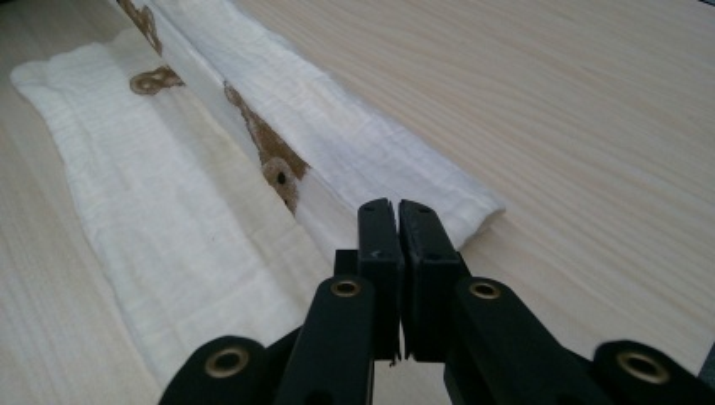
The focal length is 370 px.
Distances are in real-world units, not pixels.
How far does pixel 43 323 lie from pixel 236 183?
4.05 inches

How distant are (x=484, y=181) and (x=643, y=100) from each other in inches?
5.53

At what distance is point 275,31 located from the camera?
285 millimetres

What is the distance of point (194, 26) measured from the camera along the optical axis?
272 mm

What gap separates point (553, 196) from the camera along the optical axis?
198 millimetres

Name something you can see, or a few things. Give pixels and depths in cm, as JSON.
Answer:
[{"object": "cloth", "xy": [171, 193], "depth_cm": 19.6}]

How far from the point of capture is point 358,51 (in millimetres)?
272

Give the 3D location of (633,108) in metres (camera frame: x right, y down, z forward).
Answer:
(0.182, -0.062, 0.240)

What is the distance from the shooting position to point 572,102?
0.243m

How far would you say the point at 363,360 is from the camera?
0.053 meters

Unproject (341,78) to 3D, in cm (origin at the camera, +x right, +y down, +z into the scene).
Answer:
(-1.1, -8.6, 25.3)

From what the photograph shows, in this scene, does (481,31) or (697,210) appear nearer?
(697,210)

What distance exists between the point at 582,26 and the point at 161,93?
327mm

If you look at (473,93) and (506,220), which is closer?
(506,220)

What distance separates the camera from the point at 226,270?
0.171 m

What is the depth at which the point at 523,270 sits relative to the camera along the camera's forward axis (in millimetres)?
173

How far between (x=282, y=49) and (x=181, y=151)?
100 mm

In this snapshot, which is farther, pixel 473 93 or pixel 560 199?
pixel 473 93
